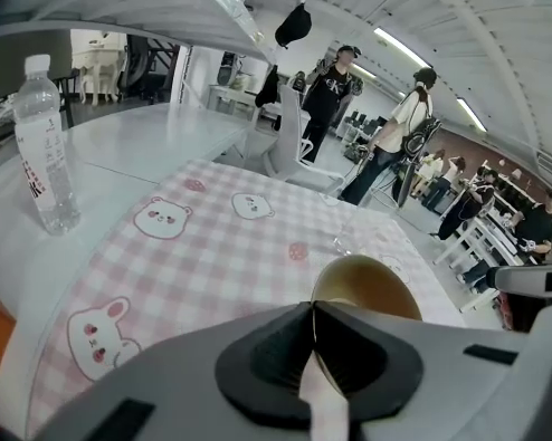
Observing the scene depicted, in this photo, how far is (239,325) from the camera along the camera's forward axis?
8.1 centimetres

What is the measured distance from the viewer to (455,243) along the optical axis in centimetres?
132.2

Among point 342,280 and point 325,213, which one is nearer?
point 342,280

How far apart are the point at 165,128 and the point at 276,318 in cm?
76.9

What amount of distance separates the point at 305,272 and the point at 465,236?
2344 millimetres

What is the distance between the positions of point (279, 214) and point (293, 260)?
0.108m

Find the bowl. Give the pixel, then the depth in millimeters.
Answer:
[371, 281], 137 millimeters

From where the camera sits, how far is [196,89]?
0.986 m

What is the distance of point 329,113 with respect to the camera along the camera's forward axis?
154.8cm

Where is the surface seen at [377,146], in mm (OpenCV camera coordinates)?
(882, -670, 1248)

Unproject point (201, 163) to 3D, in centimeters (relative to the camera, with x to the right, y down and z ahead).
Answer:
(-18.1, -13.4, 38.8)

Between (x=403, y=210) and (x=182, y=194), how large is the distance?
336.1 centimetres

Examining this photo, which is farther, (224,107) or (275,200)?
(224,107)

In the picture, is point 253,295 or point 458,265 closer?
point 253,295

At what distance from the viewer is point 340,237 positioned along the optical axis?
30.3cm

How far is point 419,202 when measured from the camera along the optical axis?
11.166 feet

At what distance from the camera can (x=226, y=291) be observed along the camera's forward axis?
19.9 cm

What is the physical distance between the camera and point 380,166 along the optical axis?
1291 mm
